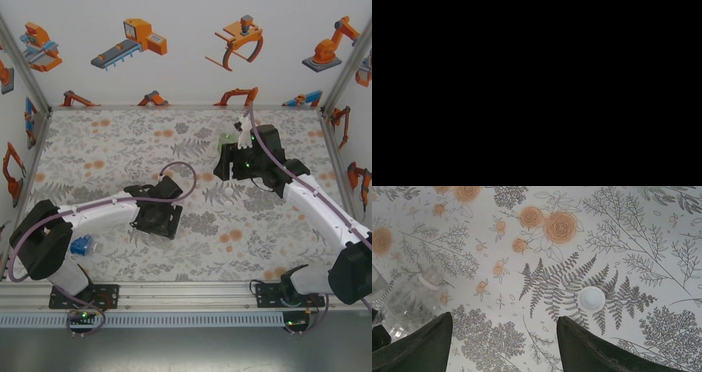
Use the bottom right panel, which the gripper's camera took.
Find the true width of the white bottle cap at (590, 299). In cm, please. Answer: Looks like 3.1 cm.
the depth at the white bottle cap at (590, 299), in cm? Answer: About 29.6 cm.
